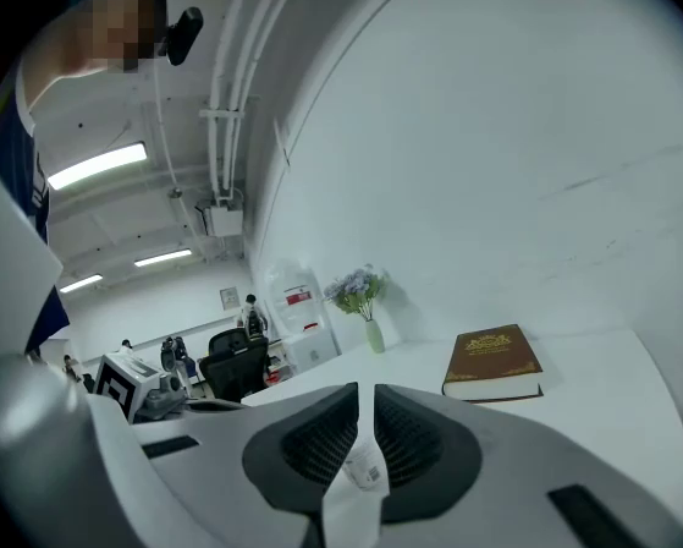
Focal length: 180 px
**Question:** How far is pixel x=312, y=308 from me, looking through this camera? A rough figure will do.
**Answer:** about 129 centimeters

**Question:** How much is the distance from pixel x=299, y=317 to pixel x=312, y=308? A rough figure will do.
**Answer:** about 11 centimeters

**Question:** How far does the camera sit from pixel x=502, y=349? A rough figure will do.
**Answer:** about 26 centimeters

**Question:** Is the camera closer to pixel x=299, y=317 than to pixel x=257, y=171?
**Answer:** yes

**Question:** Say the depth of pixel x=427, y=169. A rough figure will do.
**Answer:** about 48 centimeters

